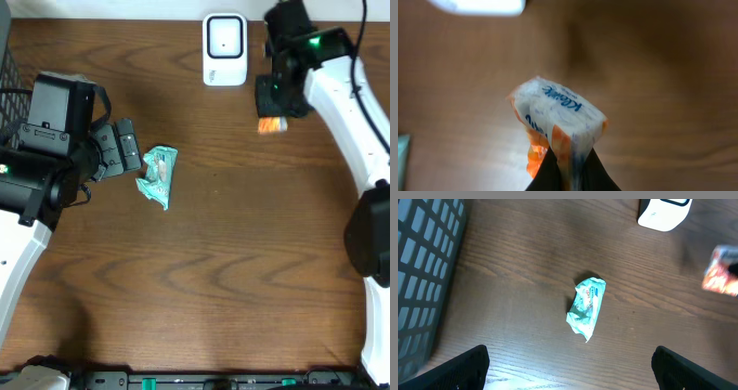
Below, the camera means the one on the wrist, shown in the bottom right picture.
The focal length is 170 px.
The teal packet near column 587, row 307 has a width of 5.3cm.
The range from the camera to the teal packet near column 587, row 307 is 32.4cm.
At its longest, the teal packet near column 587, row 307 measures roughly 11.3cm.
